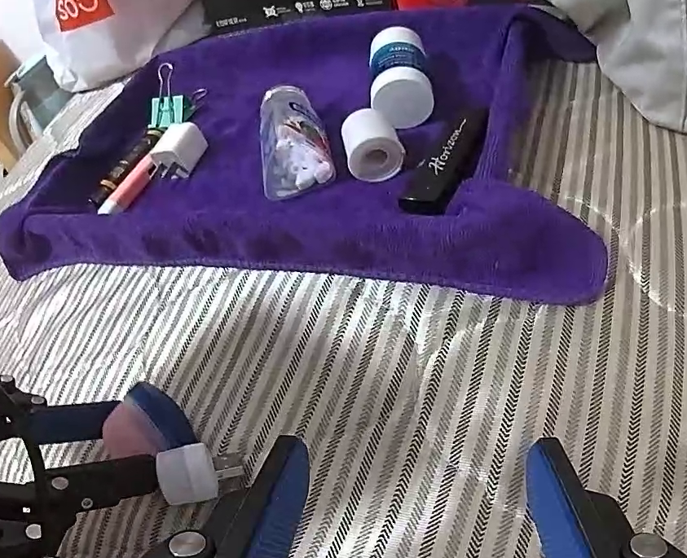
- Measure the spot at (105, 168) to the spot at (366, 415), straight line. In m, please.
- 0.31 m.
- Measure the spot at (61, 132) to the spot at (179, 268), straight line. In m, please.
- 0.37 m.
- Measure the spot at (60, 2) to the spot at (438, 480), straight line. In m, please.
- 0.57 m.
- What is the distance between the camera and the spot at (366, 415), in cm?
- 19 cm.
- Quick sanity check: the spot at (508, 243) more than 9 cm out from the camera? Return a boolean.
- True
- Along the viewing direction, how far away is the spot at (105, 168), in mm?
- 373 mm.
